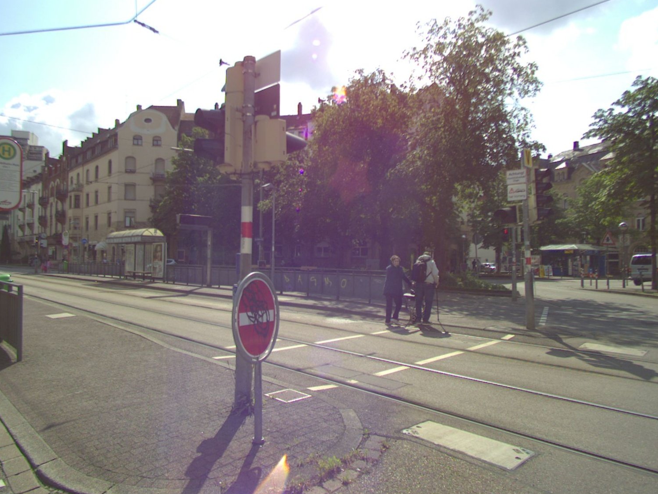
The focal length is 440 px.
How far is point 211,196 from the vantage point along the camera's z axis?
3580cm

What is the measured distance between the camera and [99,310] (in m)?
11.8

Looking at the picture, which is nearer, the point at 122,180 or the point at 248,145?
the point at 248,145

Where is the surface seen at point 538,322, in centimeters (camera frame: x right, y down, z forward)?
(501, 177, 1111)

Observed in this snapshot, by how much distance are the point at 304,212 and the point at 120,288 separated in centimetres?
1150

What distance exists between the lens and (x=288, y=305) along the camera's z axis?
13.4 meters

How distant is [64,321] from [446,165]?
16489mm

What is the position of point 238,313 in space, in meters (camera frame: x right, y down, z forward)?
(-2.49, 1.77, 11.82)

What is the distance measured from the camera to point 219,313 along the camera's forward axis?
11.6 meters

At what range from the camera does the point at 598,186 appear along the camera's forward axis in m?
48.4

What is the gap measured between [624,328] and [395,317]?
16.0 feet

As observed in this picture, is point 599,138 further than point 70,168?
No

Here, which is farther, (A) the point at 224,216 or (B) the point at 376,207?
(A) the point at 224,216

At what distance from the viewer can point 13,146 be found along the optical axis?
26.7 feet

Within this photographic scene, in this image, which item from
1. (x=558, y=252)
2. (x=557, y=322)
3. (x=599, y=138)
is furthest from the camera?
(x=558, y=252)

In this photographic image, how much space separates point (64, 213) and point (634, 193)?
7413 cm

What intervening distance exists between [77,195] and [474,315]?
66.3m

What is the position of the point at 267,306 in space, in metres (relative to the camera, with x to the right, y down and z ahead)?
(-1.96, 1.83, 13.67)

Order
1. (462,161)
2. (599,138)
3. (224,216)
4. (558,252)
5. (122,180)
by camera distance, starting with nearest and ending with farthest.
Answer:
(462,161), (599,138), (224,216), (558,252), (122,180)

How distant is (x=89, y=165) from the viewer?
61.0m

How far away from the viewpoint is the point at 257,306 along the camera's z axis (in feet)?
46.0

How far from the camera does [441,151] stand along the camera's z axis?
58.3 feet

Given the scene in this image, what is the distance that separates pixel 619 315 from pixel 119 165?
54.9 meters
